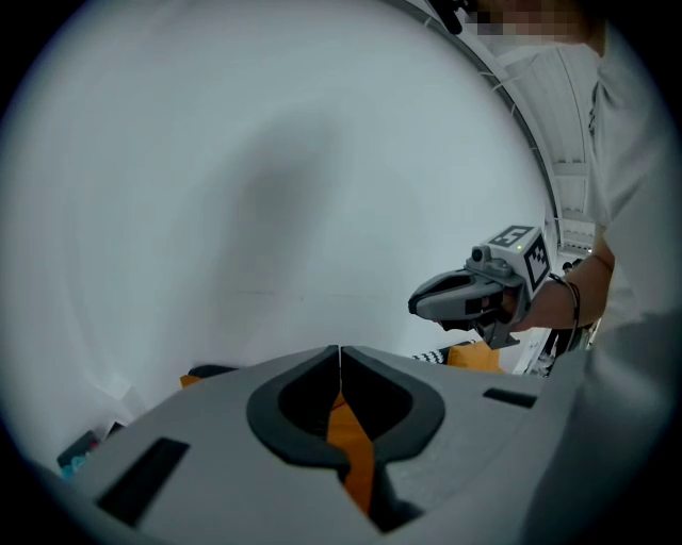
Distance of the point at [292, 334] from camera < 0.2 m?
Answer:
Nope.
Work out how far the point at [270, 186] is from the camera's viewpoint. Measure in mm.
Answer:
363 mm.
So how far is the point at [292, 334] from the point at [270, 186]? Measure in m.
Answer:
0.422 m.
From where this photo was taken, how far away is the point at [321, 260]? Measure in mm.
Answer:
447 mm.
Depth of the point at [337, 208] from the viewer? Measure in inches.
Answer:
17.0 in.
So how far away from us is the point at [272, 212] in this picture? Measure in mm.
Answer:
378 mm.
